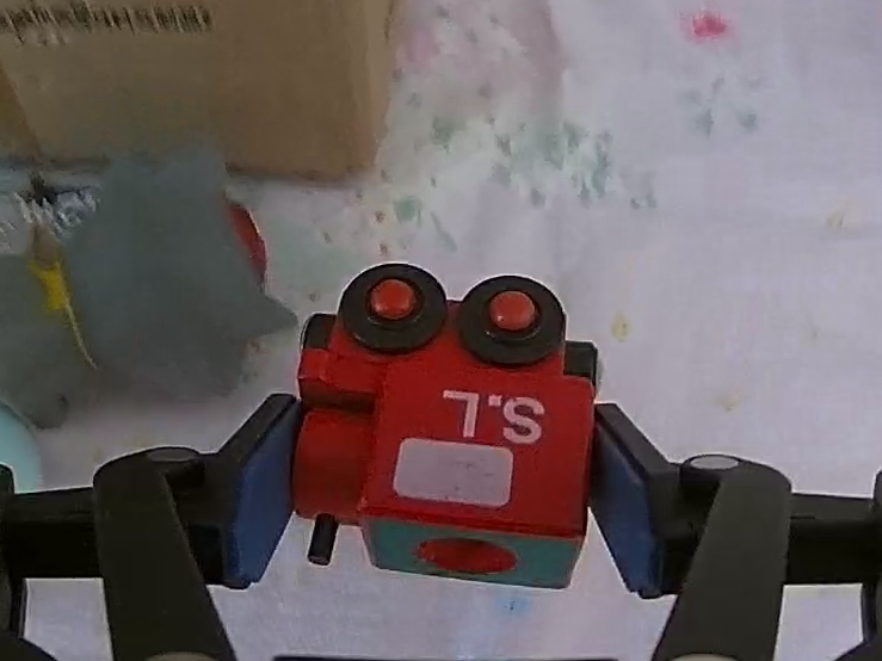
To tow the grey cloth at x=128, y=278 further from the centre of the photo, which side of it should the rope be tied to, left or right?
Answer:
left
To approach the grey cloth at x=128, y=278, should a gripper at the image's centre head left or right in the picture?
Answer:
left
